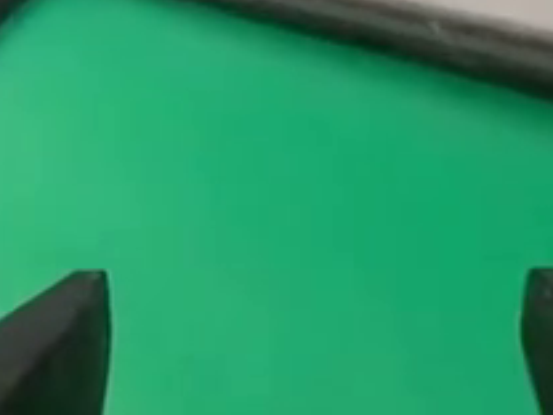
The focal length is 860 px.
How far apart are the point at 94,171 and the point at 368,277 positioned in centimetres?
15.9

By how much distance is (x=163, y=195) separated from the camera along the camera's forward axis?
38.2cm

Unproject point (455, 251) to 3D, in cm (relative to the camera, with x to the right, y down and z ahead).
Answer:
(6.3, 1.5, 31.1)

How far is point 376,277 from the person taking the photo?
1.036ft

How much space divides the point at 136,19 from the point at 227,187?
16.0cm

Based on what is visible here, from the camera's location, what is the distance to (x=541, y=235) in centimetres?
30.3

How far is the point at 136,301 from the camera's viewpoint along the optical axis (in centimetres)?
34.9

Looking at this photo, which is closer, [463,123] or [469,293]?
[469,293]

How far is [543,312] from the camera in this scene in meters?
0.101

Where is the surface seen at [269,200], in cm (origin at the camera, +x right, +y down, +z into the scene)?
(-0.3, -0.3, 35.8)

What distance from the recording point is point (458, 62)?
14.23 inches

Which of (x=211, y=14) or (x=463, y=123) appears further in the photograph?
(x=211, y=14)

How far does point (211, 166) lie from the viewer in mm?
384

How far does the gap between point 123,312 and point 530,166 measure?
16.8 centimetres

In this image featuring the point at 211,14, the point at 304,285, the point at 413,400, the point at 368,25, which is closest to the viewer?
the point at 413,400

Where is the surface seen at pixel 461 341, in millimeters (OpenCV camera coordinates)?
(60, 44, 289)

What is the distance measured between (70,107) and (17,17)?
0.399 feet

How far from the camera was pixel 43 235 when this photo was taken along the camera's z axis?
1.289 ft

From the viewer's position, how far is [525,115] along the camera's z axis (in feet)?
1.113

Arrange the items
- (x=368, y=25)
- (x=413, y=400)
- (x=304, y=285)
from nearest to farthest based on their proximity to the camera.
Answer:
(x=413, y=400) < (x=304, y=285) < (x=368, y=25)

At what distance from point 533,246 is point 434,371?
0.187 feet

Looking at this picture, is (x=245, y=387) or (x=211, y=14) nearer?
(x=245, y=387)
